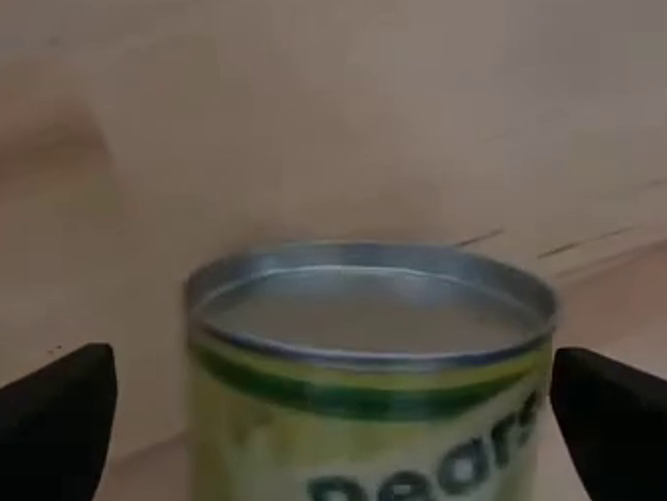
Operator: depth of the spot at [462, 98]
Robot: about 14.9 centimeters
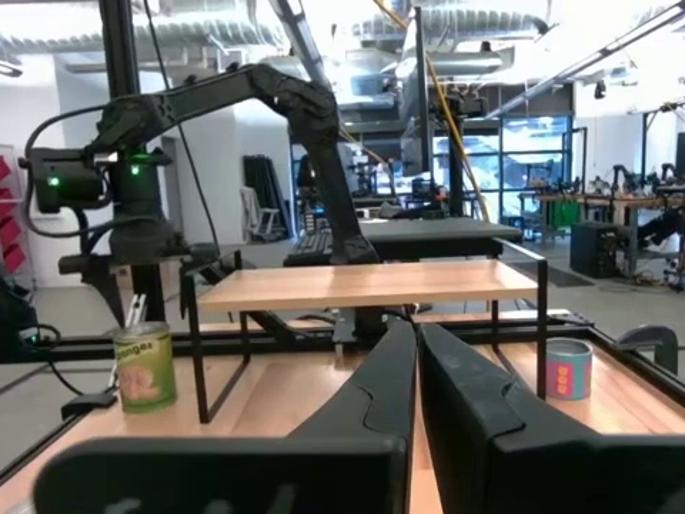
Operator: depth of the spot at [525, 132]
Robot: about 537.1 centimeters
